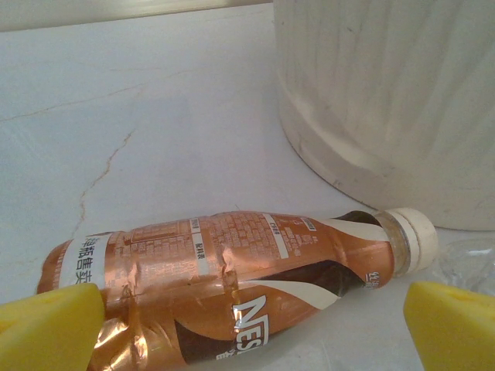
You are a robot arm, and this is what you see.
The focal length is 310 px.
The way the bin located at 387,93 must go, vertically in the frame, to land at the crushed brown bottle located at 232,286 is down.
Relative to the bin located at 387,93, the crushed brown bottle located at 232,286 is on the left in the image.
